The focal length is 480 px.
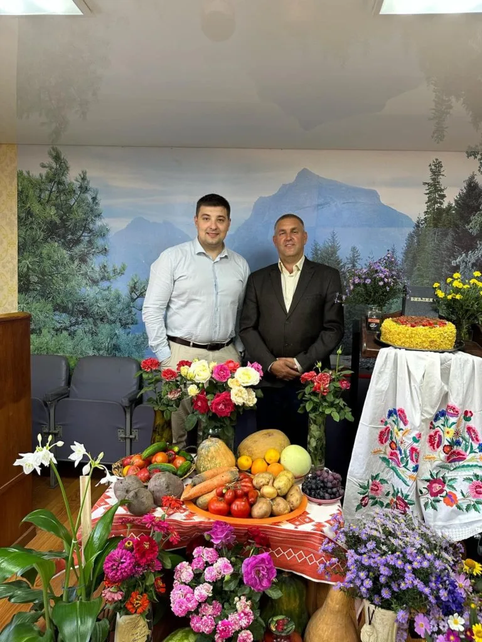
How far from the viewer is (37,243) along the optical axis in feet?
12.8

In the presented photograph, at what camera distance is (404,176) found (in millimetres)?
3482

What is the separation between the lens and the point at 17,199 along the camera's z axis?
3.88m

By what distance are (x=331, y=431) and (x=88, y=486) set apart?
2029mm

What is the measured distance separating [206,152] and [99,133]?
79cm

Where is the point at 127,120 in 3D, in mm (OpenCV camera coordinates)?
(-729, -1290, 3066)

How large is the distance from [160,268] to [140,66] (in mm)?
1147

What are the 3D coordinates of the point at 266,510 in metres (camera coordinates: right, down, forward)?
(0.09, 0.67, 1.69)

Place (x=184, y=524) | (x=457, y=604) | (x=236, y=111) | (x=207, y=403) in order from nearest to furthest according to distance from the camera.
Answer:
(x=457, y=604)
(x=184, y=524)
(x=207, y=403)
(x=236, y=111)

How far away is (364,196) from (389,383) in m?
1.87

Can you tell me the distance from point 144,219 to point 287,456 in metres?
2.44

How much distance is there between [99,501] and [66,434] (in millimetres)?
1767

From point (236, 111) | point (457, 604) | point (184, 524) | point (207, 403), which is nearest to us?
point (457, 604)

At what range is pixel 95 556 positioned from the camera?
4.93 feet

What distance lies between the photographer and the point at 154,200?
12.2ft

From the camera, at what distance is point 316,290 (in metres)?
2.94

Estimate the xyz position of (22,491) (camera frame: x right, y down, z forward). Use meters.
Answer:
(-1.23, 0.96, 2.69)

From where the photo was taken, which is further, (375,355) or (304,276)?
(304,276)

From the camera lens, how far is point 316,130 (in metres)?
3.12

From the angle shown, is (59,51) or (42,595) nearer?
(42,595)

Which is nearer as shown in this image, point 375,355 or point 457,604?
point 457,604

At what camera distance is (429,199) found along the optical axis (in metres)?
3.47

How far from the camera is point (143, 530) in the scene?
173 centimetres
